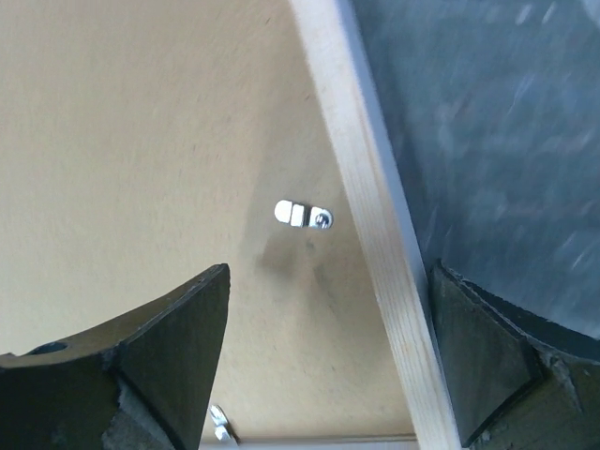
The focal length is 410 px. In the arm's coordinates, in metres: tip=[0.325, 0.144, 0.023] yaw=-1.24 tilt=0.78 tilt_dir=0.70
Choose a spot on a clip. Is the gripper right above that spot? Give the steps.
Clip: at (303, 215)
Going straight down, the gripper lands at: (343, 260)
Error right in the image ≈ -0.017 m
Error up in the image ≈ 0.018 m
Image right, in the arm's axes = (cos(yaw), sin(yaw)) = (cos(-1.24), sin(-1.24)) = (0.325, -0.946)
Image up, in the arm's axes = (-sin(yaw), cos(yaw)) = (0.946, 0.325)
Move = error right * image right + error up * image up = -0.017 * (0.325, -0.946) + 0.018 * (0.946, 0.325) = (0.012, 0.022) m
New position = tip + move = (0.325, 0.144) + (0.012, 0.022) = (0.337, 0.166) m
Length of the move = sqrt(0.012^2 + 0.022^2) = 0.025 m
Lined up (within 0.02 m)? 0.025 >= 0.02, so no
